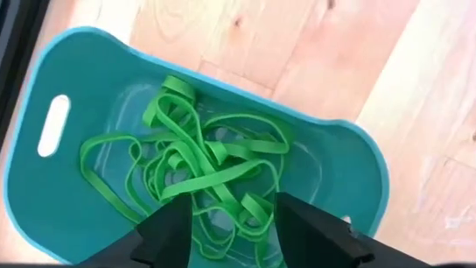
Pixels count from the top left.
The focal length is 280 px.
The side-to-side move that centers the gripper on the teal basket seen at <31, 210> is 9.8cm left.
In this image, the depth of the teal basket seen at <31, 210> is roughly 13.9cm.
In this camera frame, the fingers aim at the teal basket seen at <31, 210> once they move down.
